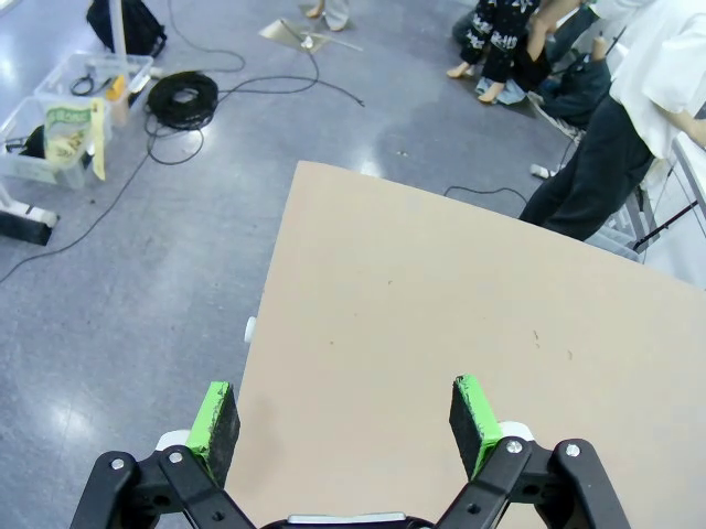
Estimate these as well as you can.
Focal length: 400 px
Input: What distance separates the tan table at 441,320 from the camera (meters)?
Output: Roughly 0.434 m from the viewpoint.
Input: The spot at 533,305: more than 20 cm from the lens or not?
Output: yes
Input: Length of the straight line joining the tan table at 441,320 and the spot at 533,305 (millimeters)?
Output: About 140 mm, straight-line.
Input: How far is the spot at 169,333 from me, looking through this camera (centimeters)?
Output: Roughly 126.3 cm.
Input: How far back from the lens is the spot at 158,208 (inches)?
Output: 57.4 in, roughly.
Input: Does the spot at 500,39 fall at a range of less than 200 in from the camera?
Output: yes
